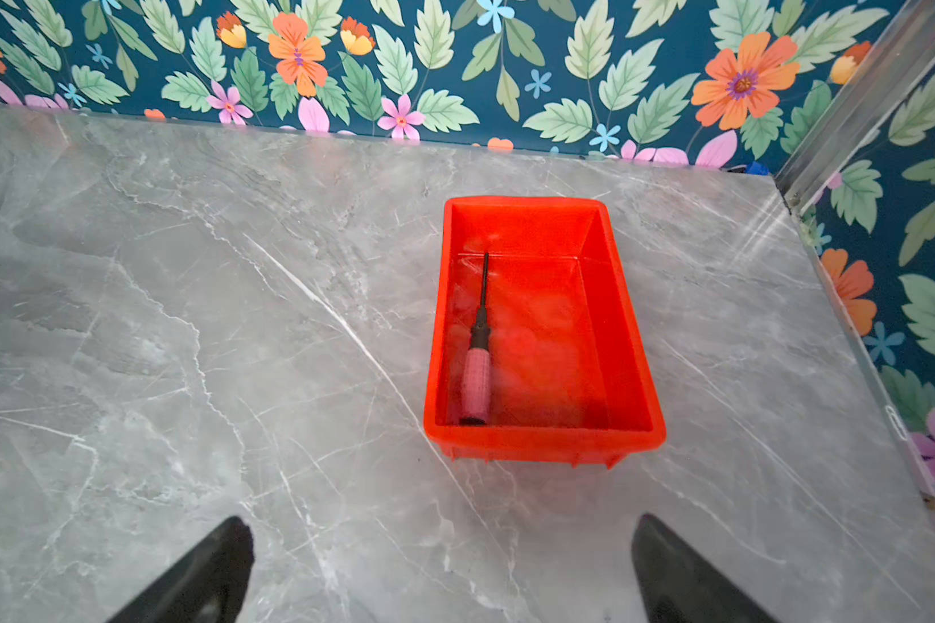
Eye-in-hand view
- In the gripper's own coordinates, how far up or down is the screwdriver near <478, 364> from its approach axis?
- 2.4 in down
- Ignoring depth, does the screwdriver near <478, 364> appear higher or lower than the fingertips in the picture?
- higher
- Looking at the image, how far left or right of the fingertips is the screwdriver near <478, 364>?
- 1.6 in to the right
